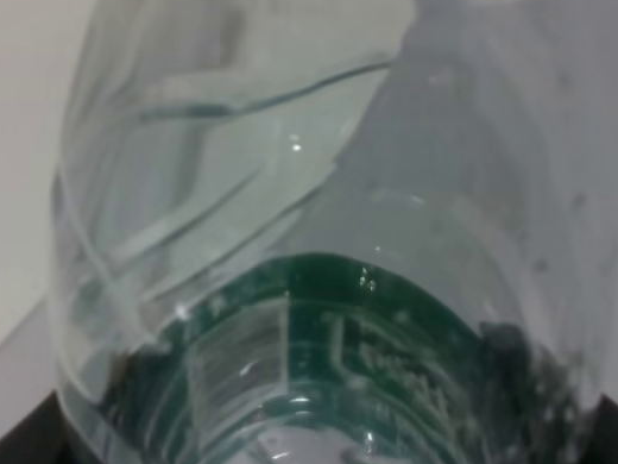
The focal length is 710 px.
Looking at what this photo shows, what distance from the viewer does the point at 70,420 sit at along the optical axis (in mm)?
88

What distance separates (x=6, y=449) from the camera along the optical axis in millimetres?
81

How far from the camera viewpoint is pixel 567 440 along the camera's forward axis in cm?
8.7

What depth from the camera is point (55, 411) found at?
0.09 m
